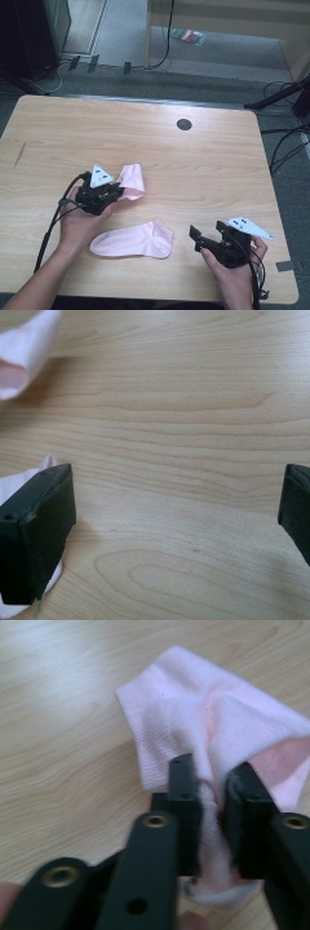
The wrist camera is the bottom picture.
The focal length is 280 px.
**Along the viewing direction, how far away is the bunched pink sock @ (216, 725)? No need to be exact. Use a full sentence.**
The range from the camera to the bunched pink sock @ (216, 725) is 4 inches.

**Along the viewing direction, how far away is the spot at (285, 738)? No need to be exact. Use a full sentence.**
The range from the camera to the spot at (285, 738) is 4 inches.

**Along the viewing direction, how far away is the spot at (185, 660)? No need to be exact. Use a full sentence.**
The range from the camera to the spot at (185, 660) is 5 inches.

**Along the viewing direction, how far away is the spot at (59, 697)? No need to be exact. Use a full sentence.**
The range from the camera to the spot at (59, 697) is 8 inches.

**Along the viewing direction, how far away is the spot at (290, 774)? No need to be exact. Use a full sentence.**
The range from the camera to the spot at (290, 774) is 4 inches.

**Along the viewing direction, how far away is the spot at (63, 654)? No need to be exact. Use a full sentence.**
The range from the camera to the spot at (63, 654) is 9 inches.

